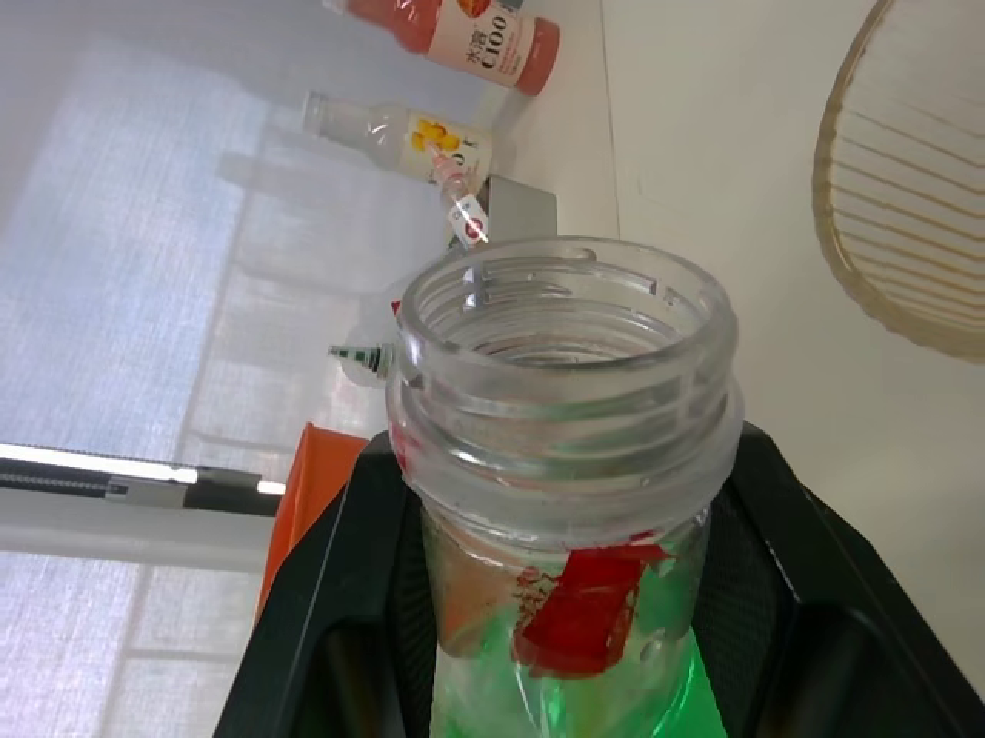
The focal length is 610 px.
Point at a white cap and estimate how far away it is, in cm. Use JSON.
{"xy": [340, 122], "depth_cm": 53.0}
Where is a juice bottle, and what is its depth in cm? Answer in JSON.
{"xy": [480, 37], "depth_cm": 49.4}
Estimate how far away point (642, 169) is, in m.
0.333
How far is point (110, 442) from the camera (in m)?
0.680
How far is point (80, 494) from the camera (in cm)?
64.1
